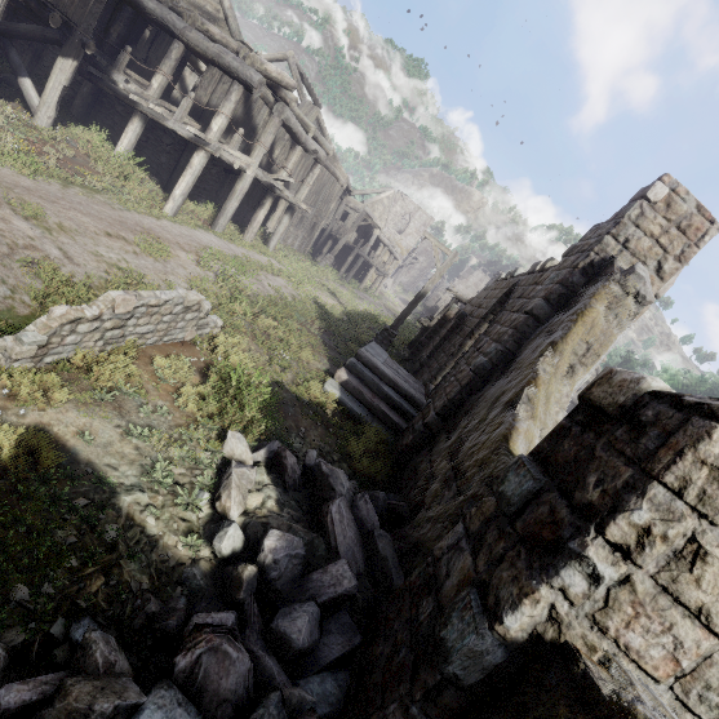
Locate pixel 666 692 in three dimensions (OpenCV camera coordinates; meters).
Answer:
(1.79, 1.95, 2.52)

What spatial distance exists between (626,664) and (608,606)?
390 mm

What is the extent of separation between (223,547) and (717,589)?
12.3 ft

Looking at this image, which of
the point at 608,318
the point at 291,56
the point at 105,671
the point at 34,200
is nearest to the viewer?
the point at 105,671

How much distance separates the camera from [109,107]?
14903mm

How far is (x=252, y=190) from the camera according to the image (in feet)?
62.7

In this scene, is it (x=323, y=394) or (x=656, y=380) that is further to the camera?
(x=323, y=394)

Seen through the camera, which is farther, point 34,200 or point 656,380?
point 34,200

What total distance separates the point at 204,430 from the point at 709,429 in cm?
523

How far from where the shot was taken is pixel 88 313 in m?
4.71

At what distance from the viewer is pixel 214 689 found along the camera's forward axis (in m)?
2.84

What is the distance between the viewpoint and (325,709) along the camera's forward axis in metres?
3.32

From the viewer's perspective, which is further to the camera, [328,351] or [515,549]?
[328,351]

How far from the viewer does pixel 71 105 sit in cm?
1493

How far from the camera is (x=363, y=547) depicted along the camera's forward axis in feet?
15.9

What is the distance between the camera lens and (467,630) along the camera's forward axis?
270 cm

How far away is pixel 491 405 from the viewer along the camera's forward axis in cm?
662

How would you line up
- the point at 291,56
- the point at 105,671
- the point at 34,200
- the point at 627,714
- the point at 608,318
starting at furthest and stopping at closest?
the point at 291,56 → the point at 34,200 → the point at 608,318 → the point at 105,671 → the point at 627,714

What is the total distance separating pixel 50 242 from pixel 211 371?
324cm

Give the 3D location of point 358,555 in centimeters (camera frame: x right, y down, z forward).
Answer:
(-3, 220, 466)

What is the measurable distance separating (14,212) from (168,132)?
33.1ft

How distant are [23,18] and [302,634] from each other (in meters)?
22.7

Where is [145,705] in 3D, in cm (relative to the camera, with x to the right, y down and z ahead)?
(-133, 214, 252)
